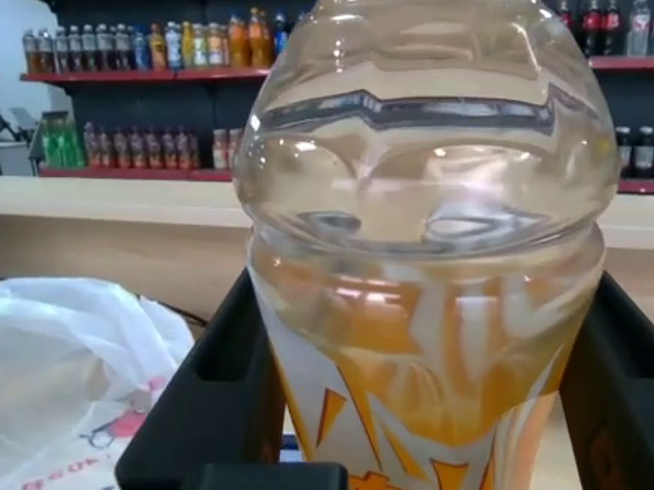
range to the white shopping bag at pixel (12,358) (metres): 0.46
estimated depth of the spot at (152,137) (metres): 2.31
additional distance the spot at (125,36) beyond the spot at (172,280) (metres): 1.55
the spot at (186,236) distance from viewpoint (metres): 0.66
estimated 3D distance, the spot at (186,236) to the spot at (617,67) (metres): 1.73
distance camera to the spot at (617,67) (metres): 1.67
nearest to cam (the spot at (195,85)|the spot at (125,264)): spot at (125,264)
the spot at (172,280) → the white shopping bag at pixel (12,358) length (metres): 0.23
